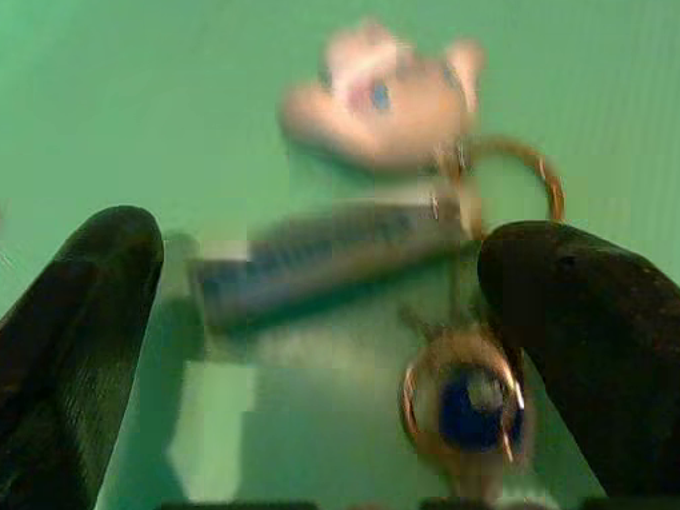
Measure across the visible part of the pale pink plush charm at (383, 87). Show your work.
Actual span ≈ 2.7 cm
Edge pixels: (368, 167), (394, 36)
Apparent span = √((394 - 368)² + (167 - 36)²) = 134 px
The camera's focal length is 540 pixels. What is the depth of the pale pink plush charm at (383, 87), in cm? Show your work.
Distance from the camera = focal length · actual span / apparent span = 540 · 2.7 / 134 = 10.9 cm
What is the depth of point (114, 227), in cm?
9.0
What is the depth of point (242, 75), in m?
0.144
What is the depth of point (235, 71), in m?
0.146
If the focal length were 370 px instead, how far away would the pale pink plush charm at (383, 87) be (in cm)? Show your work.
Distance from the camera = focal length · actual span / apparent span = 370 · 2.7 / 134 = 7.5 cm
